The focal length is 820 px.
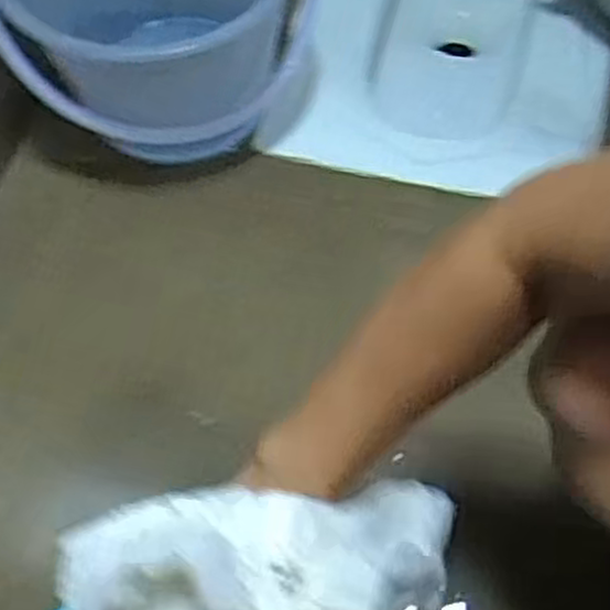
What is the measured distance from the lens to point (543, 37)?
104.5 cm

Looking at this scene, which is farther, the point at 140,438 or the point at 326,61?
the point at 326,61

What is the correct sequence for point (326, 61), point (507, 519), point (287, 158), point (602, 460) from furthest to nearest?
point (326, 61) → point (287, 158) → point (507, 519) → point (602, 460)

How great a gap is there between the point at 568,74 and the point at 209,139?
1.514 ft

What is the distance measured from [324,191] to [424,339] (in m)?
0.567

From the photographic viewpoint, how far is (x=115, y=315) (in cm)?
87.2

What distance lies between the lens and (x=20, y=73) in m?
0.857

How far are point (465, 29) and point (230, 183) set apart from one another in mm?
557

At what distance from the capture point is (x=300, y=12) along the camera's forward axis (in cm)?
108.2

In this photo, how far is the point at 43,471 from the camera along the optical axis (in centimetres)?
85.5

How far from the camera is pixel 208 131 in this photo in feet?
2.975

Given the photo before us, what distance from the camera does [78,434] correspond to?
0.863 metres

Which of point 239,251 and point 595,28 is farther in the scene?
point 595,28

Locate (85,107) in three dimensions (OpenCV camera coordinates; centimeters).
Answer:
(-23.3, -21.0, 88.3)

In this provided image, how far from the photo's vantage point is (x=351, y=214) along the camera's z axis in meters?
0.936

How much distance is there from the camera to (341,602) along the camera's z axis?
1.370 feet

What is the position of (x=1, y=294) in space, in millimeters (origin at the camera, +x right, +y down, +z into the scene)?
(-309, -11, 856)

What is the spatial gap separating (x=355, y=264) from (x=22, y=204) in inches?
14.17

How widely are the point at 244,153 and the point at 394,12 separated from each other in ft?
1.326

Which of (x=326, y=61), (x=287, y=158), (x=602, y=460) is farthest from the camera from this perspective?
(x=326, y=61)

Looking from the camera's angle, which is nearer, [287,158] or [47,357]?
[47,357]

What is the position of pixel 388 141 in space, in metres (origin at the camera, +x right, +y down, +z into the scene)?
(0.102, -0.200, 0.994)

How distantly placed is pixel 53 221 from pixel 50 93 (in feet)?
0.440
